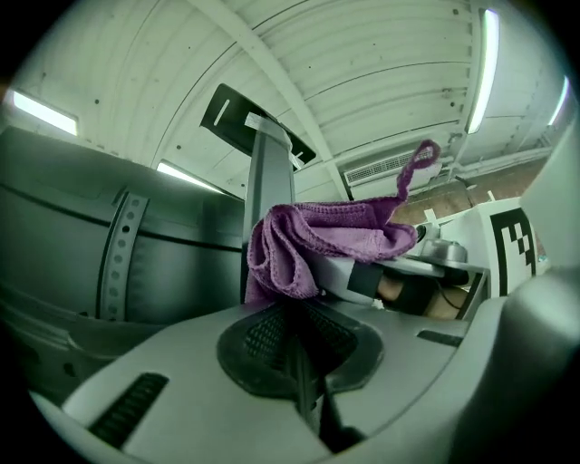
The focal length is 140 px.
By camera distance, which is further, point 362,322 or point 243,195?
point 243,195

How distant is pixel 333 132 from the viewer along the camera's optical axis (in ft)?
4.078

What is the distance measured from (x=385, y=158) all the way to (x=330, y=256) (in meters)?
1.879

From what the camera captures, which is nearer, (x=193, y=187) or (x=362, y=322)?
(x=362, y=322)

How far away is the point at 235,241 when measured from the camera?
0.724 feet

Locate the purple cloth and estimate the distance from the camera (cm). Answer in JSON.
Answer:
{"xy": [312, 240], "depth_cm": 7.7}

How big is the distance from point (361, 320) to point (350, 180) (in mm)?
1853

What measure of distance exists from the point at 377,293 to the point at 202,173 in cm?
213.0

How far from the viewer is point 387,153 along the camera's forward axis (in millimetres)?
1447

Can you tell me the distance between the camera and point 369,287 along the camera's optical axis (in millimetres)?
64

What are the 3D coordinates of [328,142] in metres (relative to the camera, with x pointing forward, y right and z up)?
(1.367, 0.430, 0.985)

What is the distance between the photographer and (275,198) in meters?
0.159

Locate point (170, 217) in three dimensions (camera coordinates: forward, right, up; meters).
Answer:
(0.159, -0.171, 0.018)

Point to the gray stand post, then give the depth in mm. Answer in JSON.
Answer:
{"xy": [269, 180], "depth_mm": 161}

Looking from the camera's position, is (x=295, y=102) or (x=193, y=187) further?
(x=295, y=102)

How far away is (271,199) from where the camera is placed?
154 mm

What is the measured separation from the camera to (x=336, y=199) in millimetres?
2456

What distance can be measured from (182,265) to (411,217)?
2536 millimetres

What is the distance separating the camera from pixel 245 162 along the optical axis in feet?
5.104
